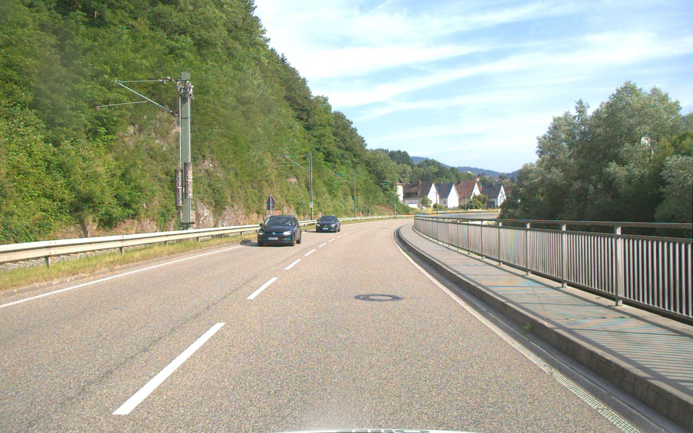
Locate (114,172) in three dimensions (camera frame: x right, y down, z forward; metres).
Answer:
(-14.72, -2.38, 36.05)

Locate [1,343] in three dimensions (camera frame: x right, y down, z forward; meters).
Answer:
(-4.05, 1.44, 6.75)

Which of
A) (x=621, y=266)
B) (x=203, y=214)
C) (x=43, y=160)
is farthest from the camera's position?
(x=203, y=214)

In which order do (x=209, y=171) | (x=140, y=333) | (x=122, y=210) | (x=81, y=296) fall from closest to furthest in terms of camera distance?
(x=140, y=333), (x=81, y=296), (x=122, y=210), (x=209, y=171)

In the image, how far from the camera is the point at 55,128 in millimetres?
30854

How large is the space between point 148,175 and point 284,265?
76.0ft

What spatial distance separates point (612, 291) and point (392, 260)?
37.8 ft

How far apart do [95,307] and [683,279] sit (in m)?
8.53

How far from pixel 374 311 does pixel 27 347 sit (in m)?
4.97

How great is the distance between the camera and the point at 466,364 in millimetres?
6144

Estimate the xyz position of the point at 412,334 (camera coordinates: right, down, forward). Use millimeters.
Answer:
(784, 1518, 7628)

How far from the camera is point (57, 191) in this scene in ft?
98.6

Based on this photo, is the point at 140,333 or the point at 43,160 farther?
the point at 43,160

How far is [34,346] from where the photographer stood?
21.8ft

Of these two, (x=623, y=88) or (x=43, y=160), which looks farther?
(x=623, y=88)

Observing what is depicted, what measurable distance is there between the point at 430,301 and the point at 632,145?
161 ft

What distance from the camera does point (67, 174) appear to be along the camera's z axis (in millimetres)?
31120

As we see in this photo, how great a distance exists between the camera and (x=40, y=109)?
30759 mm

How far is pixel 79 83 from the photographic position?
1394 inches

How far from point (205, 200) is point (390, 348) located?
152 feet

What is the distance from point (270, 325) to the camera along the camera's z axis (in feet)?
26.9

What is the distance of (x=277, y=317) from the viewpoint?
8.71 meters

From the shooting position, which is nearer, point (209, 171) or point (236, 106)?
point (209, 171)
